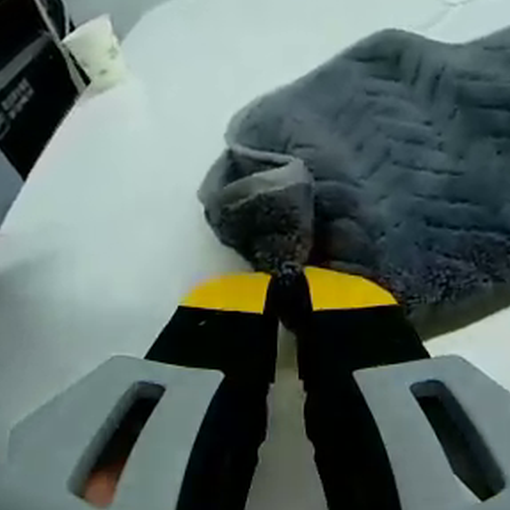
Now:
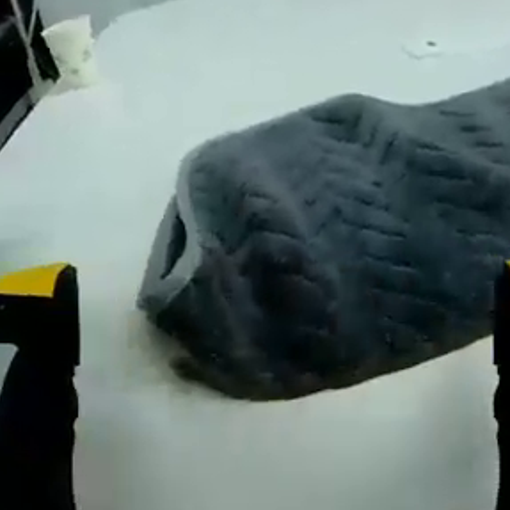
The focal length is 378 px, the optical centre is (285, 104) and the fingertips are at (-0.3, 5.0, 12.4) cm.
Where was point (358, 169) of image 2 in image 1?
[406, 109]
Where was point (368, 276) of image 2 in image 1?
[423, 215]
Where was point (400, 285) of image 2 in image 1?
[458, 222]
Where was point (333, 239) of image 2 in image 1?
[384, 181]
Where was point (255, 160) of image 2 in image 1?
[301, 113]
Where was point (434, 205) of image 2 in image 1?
[490, 140]
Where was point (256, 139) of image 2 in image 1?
[302, 91]
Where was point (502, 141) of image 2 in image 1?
out of view
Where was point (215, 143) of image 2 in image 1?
[263, 100]
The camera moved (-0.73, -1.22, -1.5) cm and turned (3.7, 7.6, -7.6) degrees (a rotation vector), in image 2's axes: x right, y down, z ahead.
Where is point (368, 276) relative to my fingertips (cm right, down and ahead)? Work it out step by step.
Same point in image 1: (423, 215)
Lens distortion: too large to triangulate
Depth by eye ≈ 14.5 cm
Right of the camera ≈ 3.5 cm
Down from the camera ≈ 7.2 cm
From the fingertips = (right, down, depth) − fingertips = (3.5, 7.2, 14.5) − (-0.3, 5.0, 12.4) = (3.8, 2.2, 2.1) cm
If I closed now, would that point be between the fingertips? no
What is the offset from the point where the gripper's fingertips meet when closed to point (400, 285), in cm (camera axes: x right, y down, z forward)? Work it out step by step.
Same point in image 1: (458, 222)
Lens distortion: too large to triangulate
Depth by eye ≈ 13.8 cm
Right of the camera ≈ 4.8 cm
Down from the camera ≈ 7.4 cm
From the fingertips = (right, down, depth) − fingertips = (4.8, 7.4, 13.8) − (-0.3, 5.0, 12.4) = (5.1, 2.4, 1.4) cm
If I closed now, would that point be between the fingertips? no
